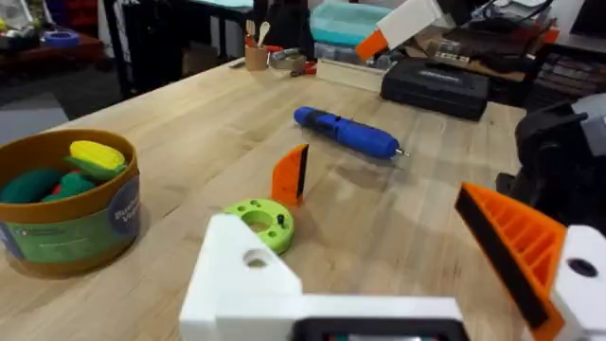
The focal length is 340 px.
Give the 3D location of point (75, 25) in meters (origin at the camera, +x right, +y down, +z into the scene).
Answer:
(-2.204, -1.458, 3.374)

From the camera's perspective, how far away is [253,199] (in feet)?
1.41

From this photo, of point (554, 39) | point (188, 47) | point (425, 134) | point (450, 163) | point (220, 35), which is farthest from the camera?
point (220, 35)

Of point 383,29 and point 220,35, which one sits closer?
point 383,29

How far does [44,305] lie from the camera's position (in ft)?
1.02

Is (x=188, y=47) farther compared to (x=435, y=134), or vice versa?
(x=188, y=47)

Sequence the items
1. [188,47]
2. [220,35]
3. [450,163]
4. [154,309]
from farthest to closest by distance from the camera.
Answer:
1. [220,35]
2. [188,47]
3. [450,163]
4. [154,309]

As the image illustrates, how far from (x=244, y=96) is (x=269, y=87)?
0.08m

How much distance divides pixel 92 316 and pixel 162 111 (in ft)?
1.47

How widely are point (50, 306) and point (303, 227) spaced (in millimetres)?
262

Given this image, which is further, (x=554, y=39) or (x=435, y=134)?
(x=554, y=39)

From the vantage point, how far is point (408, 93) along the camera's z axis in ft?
2.60

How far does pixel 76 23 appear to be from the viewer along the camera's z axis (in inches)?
132.86

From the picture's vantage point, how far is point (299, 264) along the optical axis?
1.234 feet

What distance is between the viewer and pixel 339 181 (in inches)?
20.44

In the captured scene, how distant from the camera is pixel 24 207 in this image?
0.28 metres

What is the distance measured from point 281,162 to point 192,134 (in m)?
0.24

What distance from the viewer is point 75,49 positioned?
1446 mm

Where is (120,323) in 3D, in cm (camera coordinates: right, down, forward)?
(-15.9, 13.2, 30.4)

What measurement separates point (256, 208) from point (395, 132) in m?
0.38

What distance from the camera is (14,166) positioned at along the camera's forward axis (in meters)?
0.35

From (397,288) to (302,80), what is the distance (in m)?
0.66

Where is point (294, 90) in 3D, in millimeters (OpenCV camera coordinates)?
(-15, -200, 825)
